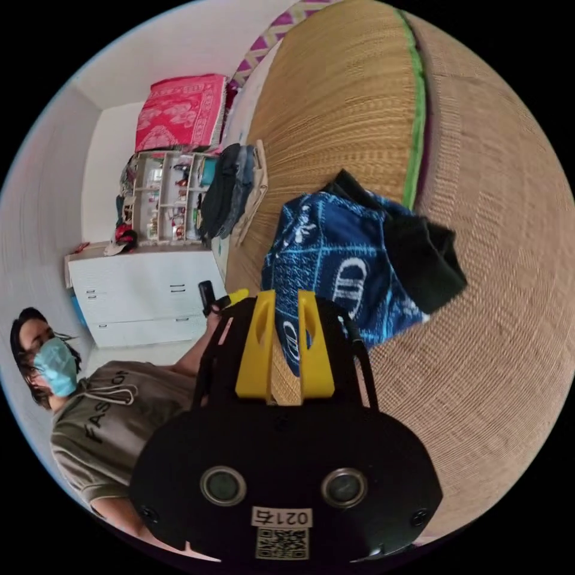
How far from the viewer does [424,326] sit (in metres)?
0.160

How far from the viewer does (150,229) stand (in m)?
1.620

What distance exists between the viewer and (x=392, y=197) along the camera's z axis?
180 millimetres

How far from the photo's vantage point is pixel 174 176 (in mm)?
1457

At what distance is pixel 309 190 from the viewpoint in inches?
12.77

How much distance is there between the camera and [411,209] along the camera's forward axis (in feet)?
0.520
